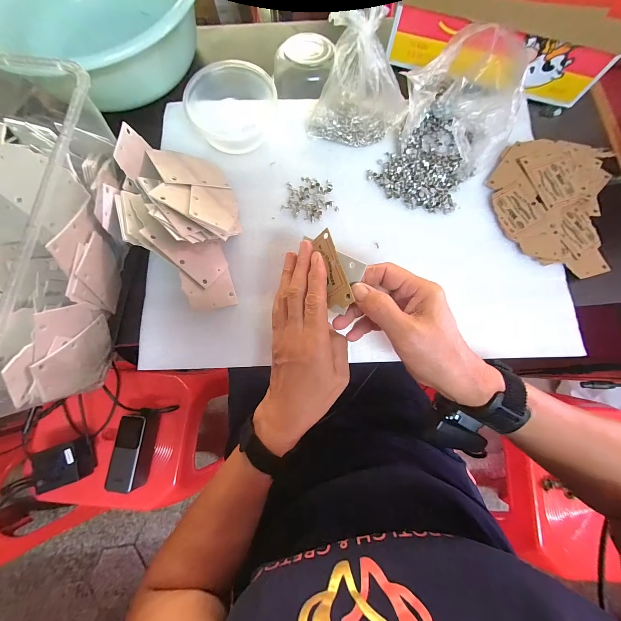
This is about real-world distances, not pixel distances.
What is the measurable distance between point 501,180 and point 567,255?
12.5 centimetres

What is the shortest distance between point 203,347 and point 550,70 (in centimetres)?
59.1

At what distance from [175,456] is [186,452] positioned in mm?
22

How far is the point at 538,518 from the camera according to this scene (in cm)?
53.2

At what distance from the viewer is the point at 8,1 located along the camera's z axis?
348mm

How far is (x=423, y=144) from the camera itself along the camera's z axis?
0.369 metres

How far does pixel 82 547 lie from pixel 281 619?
4.105ft

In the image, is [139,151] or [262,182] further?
[262,182]

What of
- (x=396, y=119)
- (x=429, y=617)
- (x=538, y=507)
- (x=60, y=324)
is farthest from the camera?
(x=538, y=507)

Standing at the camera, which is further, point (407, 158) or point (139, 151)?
point (407, 158)

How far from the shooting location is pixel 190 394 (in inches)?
23.09

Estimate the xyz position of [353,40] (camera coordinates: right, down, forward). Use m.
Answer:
(0.048, -0.300, 0.297)

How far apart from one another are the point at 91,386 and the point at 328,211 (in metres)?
0.344

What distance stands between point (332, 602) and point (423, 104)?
19.01 inches

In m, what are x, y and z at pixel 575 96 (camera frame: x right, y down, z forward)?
(0.380, -0.306, 0.383)

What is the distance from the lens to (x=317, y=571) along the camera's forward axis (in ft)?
0.672

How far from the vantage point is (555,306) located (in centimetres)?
33.0

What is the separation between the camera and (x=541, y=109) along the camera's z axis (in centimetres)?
40.7

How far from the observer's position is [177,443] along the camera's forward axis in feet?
1.835

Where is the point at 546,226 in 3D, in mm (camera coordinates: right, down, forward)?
(298, -106, 338)

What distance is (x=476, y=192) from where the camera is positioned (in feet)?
1.163

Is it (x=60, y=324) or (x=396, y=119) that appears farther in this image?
(x=396, y=119)

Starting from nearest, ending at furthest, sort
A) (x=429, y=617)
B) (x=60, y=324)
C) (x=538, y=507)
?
1. (x=429, y=617)
2. (x=60, y=324)
3. (x=538, y=507)
